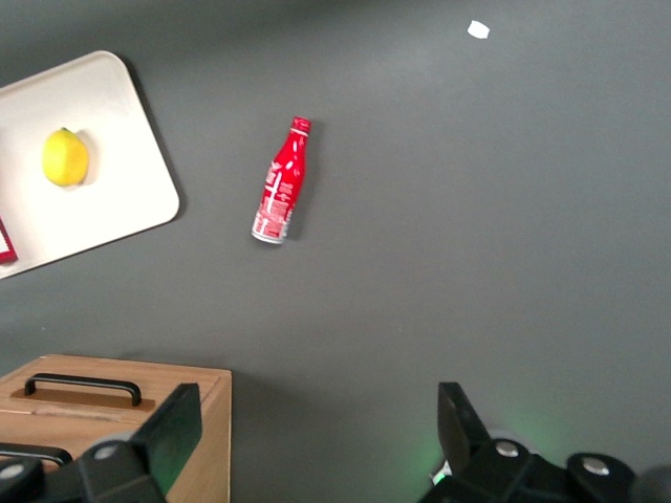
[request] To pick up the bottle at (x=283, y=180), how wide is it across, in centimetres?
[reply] 5.0
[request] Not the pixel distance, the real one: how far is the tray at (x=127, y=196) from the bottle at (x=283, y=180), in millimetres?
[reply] 257
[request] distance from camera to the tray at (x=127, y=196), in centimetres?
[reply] 63.2
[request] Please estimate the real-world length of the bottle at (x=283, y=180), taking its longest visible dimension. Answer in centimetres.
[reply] 18.7
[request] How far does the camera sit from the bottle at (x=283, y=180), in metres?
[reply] 0.588
